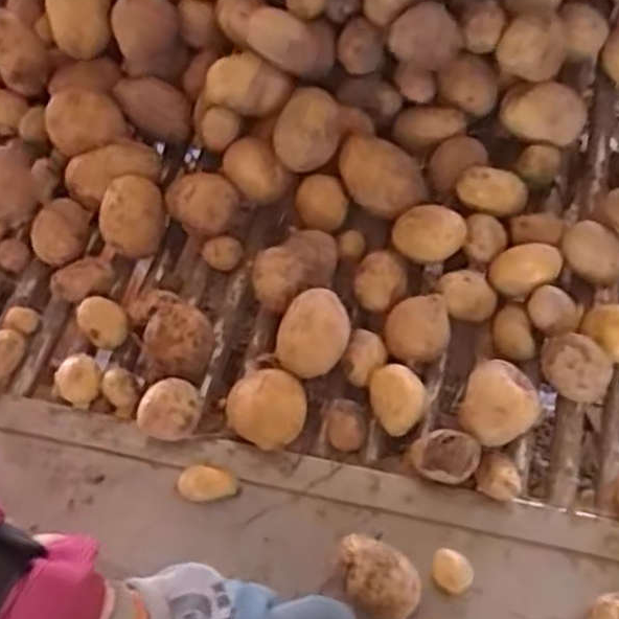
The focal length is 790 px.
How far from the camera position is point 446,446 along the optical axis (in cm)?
47.0

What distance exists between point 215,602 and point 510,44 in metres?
0.459

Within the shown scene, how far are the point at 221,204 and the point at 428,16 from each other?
212 mm

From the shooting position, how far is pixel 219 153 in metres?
0.633

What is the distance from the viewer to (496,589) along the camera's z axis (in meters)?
0.455

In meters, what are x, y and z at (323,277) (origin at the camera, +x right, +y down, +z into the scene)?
(0.010, -0.021, 0.551)

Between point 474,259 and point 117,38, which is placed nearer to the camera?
point 474,259

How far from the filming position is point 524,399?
48.7cm

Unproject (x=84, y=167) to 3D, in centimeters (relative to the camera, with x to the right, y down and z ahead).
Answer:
(-17.0, -10.6, 61.2)

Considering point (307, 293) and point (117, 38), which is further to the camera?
point (117, 38)

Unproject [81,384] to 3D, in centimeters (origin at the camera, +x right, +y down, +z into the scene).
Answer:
(-15.1, 5.1, 52.7)

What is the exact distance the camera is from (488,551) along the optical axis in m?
0.470

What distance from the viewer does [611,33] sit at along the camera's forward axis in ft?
2.198

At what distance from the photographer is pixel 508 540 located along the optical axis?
47.2 cm

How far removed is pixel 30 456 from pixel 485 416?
0.297 meters

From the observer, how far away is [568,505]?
1.575 ft

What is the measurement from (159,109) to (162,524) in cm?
32.7

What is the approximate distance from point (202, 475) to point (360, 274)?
0.176m

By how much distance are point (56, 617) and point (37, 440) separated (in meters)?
0.211

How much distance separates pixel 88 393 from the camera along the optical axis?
53.2 centimetres
